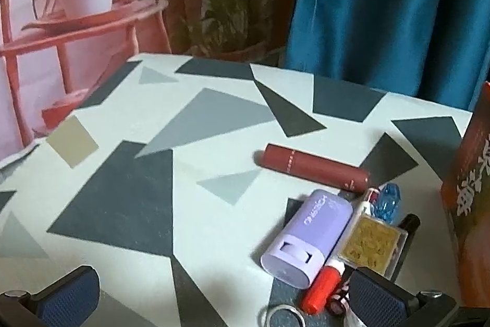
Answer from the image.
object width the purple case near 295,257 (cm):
4
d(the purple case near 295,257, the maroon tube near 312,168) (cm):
11
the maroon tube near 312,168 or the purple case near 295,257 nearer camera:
purple case
